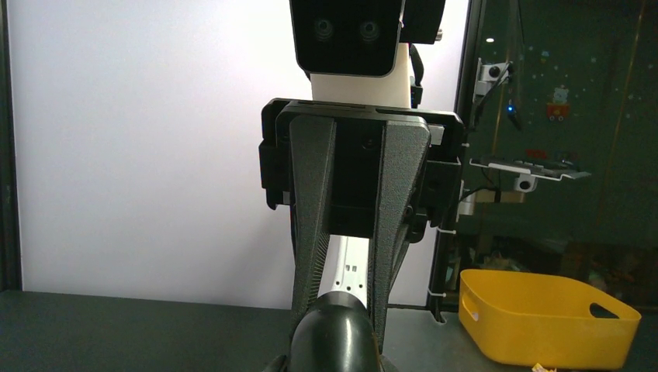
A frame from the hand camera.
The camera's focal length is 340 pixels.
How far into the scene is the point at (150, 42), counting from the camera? The depth is 738 millimeters.
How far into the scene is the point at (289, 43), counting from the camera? The depth is 747 millimeters.
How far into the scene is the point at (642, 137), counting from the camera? The depth is 2431 millimeters.
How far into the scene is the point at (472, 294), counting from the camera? The depth is 698 millimeters.
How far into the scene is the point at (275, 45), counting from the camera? The depth is 746 millimeters.
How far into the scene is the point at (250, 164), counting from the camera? The depth is 782 millimeters.
